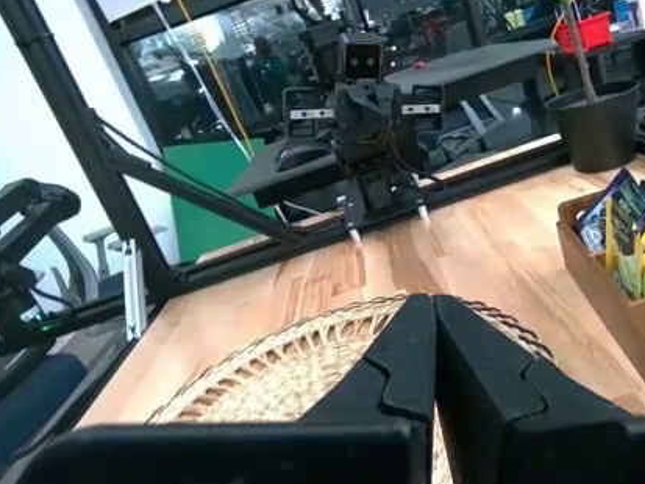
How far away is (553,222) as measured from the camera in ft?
1.82

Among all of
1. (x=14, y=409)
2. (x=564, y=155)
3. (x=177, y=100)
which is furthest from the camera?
(x=177, y=100)

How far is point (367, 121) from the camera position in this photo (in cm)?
55.2

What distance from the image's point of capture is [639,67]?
128.62 inches

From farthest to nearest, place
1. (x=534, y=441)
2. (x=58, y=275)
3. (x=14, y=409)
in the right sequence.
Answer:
(x=58, y=275) → (x=14, y=409) → (x=534, y=441)

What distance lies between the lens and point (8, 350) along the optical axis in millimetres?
859

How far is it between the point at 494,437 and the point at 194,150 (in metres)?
4.08

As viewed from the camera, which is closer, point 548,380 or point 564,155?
point 548,380

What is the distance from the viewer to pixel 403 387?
6.5cm

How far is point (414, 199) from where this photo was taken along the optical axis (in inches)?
29.44

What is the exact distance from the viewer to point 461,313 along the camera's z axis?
0.09 meters

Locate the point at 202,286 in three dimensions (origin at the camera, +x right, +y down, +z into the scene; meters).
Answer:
(-0.180, 0.068, 0.814)

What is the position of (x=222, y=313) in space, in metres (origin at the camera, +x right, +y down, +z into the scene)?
(-0.126, 0.092, 0.686)

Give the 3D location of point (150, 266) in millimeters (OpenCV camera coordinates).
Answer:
(-252, 36, 799)

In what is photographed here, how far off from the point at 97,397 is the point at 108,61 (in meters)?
3.88

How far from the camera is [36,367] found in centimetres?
158.3

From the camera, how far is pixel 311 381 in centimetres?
44.6

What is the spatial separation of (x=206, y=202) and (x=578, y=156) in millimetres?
536

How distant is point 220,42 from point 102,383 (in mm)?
3859

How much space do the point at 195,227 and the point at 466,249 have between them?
346.1 cm

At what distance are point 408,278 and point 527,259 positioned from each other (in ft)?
0.43

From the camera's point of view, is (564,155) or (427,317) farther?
(564,155)

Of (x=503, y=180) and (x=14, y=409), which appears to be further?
(x=14, y=409)
